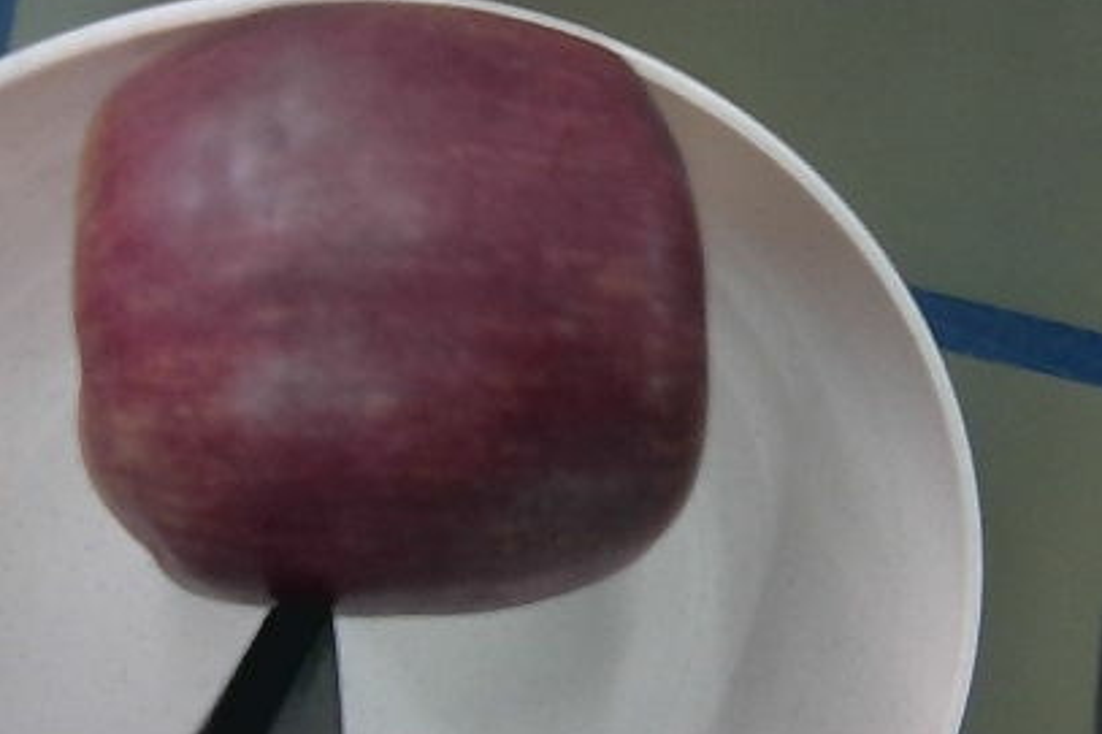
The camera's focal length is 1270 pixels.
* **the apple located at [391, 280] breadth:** 7.0 cm
